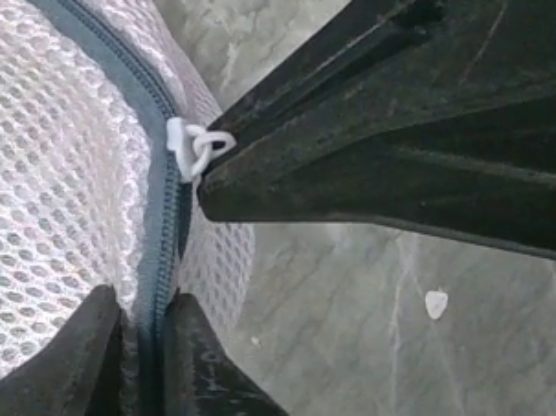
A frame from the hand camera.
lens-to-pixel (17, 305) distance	14.2 cm.
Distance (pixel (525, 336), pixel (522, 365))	1.1 cm.
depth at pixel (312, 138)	11.4 cm.
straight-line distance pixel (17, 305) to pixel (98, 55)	4.8 cm.
